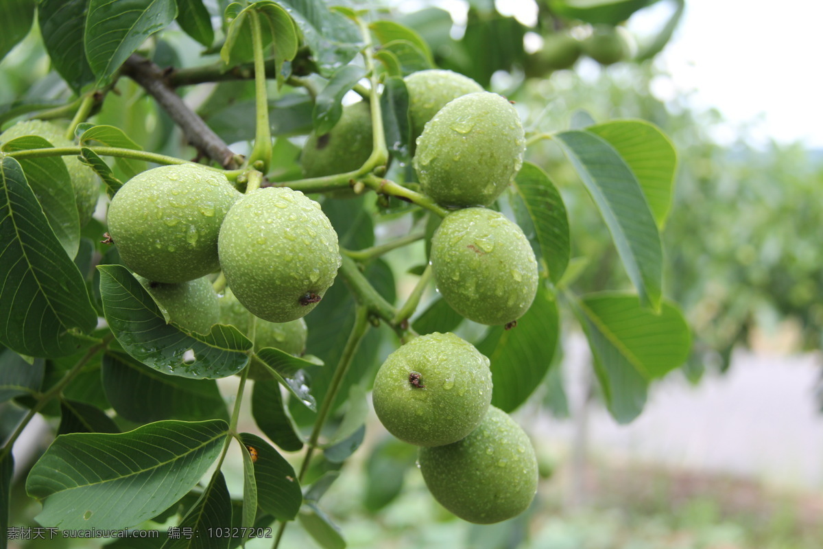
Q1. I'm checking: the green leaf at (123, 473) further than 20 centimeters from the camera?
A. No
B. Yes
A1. B

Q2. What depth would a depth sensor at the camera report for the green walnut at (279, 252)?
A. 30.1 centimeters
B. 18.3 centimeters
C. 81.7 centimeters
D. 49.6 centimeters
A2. A

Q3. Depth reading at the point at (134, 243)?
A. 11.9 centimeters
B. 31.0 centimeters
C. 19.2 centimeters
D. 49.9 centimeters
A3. B

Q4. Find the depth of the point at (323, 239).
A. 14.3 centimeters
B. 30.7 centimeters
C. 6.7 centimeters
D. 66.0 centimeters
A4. B

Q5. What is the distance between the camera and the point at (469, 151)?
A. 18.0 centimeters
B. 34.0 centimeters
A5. B

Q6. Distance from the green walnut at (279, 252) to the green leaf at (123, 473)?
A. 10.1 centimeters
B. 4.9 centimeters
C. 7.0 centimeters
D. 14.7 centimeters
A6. A

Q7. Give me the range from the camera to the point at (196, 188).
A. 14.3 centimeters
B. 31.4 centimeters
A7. B

